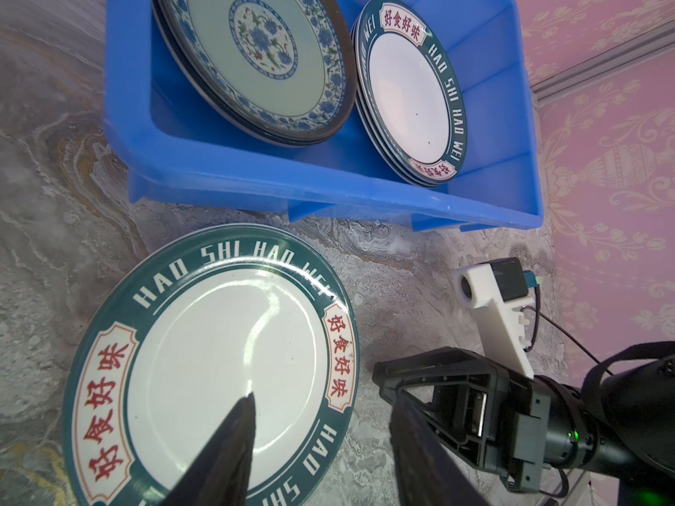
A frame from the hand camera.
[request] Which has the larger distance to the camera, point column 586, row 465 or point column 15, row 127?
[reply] point column 586, row 465
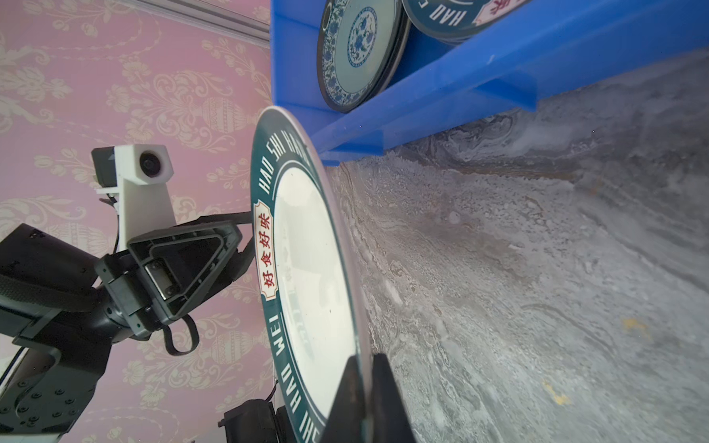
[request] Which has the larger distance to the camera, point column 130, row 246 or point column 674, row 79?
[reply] point column 130, row 246
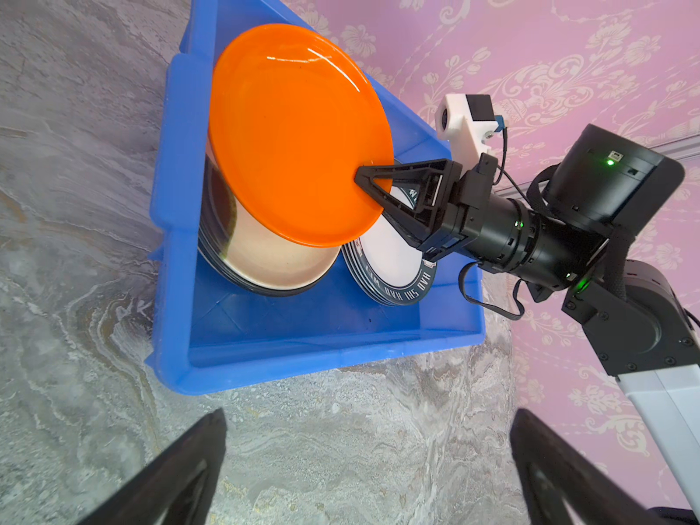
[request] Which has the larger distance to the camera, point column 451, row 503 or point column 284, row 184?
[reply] point column 451, row 503
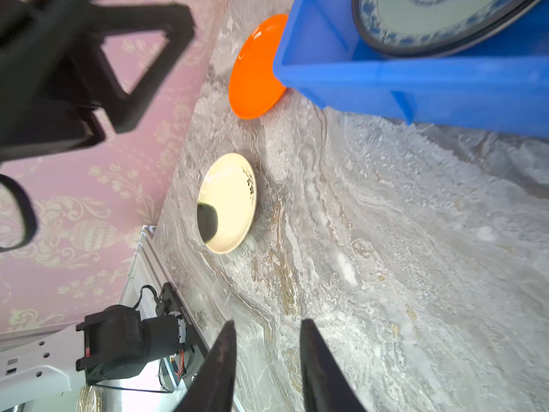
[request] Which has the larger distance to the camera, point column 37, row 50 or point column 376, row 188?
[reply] point column 376, row 188
